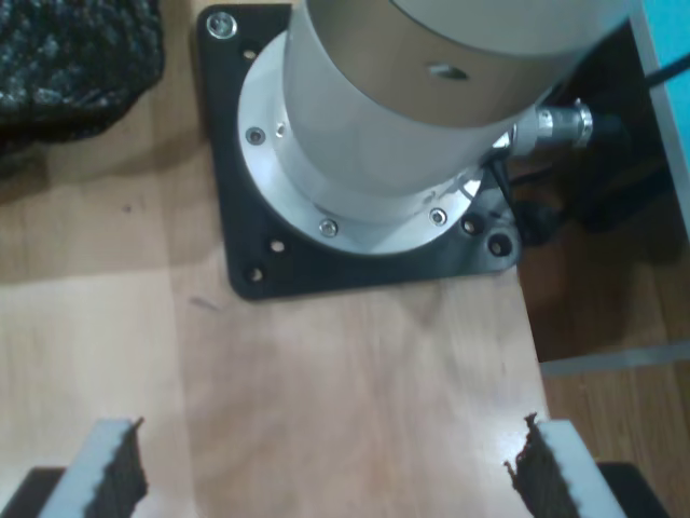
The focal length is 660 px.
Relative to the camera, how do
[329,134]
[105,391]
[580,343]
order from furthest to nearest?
[580,343], [105,391], [329,134]

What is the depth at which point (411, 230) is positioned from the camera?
28.2 cm

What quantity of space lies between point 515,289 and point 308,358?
112 millimetres

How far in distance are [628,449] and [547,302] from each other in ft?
0.961

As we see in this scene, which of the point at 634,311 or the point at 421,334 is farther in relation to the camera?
the point at 634,311

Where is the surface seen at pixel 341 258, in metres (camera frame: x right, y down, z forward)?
(-0.002, -0.002, 0.298)

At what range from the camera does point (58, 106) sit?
207mm

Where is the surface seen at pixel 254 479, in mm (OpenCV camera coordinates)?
(-39, 93, 285)

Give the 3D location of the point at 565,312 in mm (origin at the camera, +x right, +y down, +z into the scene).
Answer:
(421, 93, 1271)

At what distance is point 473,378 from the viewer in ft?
1.043

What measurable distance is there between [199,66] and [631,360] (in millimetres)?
359

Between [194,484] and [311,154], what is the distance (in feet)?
0.478

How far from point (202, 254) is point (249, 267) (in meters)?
0.022

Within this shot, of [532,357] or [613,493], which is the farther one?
[532,357]

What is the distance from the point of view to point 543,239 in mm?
337

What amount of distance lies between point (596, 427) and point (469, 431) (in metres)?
0.965

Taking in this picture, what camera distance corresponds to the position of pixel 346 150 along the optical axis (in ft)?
0.742

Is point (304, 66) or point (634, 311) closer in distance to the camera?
point (304, 66)

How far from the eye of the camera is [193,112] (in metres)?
0.314

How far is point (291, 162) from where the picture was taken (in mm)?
284

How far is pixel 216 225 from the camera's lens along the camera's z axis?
0.305 m

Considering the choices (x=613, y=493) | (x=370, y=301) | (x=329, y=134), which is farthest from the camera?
(x=370, y=301)

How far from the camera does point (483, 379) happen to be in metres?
0.319
